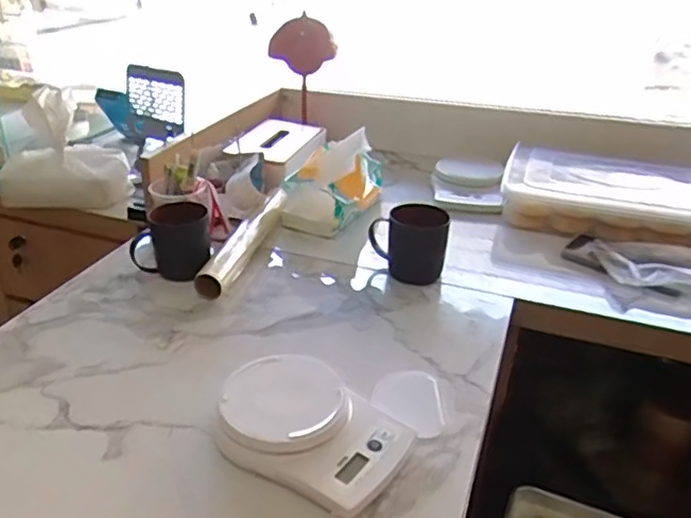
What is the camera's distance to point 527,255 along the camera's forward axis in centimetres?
102.7

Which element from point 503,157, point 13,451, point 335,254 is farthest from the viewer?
point 503,157

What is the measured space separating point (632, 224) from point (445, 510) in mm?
572

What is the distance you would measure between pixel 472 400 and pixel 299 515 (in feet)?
0.761

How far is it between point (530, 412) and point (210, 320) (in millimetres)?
646

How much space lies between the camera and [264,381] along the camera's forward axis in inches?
24.80

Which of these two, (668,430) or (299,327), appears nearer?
(299,327)

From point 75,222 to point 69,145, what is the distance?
15.3 centimetres

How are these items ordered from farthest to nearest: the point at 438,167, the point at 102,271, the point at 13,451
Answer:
the point at 438,167
the point at 102,271
the point at 13,451

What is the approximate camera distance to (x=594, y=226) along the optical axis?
94.7 cm

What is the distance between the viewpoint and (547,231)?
99.2cm

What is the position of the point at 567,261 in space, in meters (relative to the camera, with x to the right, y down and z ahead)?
(0.324, 0.004, 0.923)

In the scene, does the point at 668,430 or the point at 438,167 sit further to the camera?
the point at 438,167

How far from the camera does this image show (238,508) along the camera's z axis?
0.529 m

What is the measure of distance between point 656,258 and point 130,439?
739 millimetres

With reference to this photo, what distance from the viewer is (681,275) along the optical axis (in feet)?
2.679

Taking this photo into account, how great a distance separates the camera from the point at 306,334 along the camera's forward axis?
30.24 inches

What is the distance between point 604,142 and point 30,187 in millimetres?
1027

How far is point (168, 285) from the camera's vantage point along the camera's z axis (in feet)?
2.789

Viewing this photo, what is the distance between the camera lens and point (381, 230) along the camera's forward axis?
1.049 m

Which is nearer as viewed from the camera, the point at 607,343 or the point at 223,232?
the point at 607,343

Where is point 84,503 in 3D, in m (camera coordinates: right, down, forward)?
(-0.231, 0.216, 0.526)

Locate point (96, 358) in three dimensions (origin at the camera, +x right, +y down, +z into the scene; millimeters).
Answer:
(-297, 118, 710)
